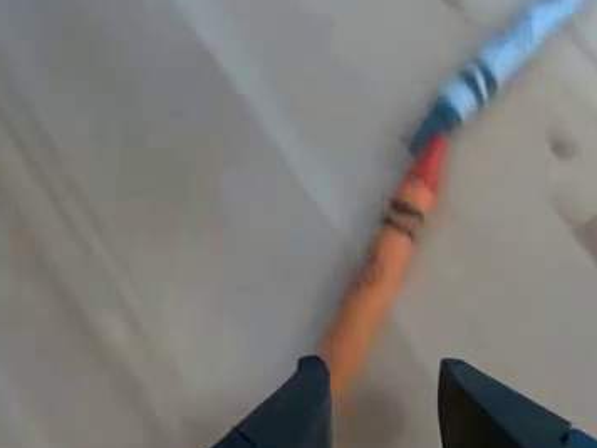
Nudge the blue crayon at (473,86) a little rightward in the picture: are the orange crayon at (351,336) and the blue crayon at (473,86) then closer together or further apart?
further apart
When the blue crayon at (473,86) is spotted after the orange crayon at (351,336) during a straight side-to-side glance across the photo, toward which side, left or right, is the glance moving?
right
